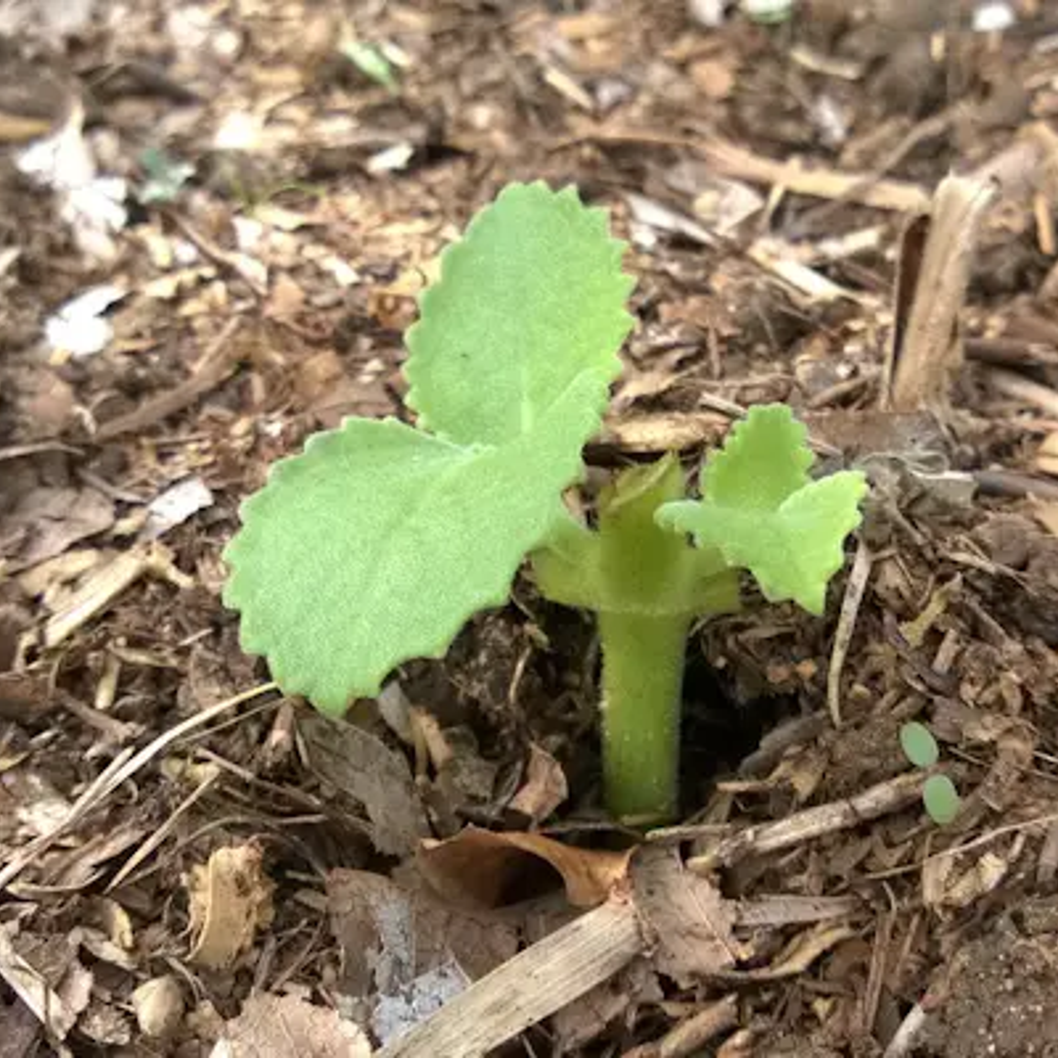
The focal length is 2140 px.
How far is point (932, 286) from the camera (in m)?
0.265
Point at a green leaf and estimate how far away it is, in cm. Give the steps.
Location: (395, 543)
Opposite edges: (239, 638), (604, 403)
Size in the image = √((604 − 239)² + (638 − 403)²) = 434 px
True size ≈ 4.2 cm
Depth = focal length × true size ÷ size in the image = 2140 × 4.2 ÷ 434 = 20.7 cm
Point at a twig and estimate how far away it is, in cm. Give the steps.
Location: (781, 173)
Opposite edges: (580, 136), (927, 204)
Size in the image = √((927 − 580)² + (204 − 136)²) = 354 px
True size ≈ 5.3 cm
Depth = focal length × true size ÷ size in the image = 2140 × 5.3 ÷ 354 = 32.0 cm
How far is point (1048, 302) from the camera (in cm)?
29.2
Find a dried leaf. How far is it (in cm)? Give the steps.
Location: (519, 868)
Opposite edges: (419, 863), (625, 874)
Size in the image = √((625 − 419)² + (874 − 863)²) = 206 px
True size ≈ 2.2 cm
Depth = focal length × true size ÷ size in the image = 2140 × 2.2 ÷ 206 = 22.9 cm
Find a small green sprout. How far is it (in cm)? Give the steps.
Location: (503, 506)
Opposite edges: (244, 511), (863, 490)
Size in the image = √((863 − 244)² + (511 − 490)²) = 619 px
True size ≈ 6.2 cm
Depth = focal length × true size ÷ size in the image = 2140 × 6.2 ÷ 619 = 21.4 cm
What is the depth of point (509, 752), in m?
0.247
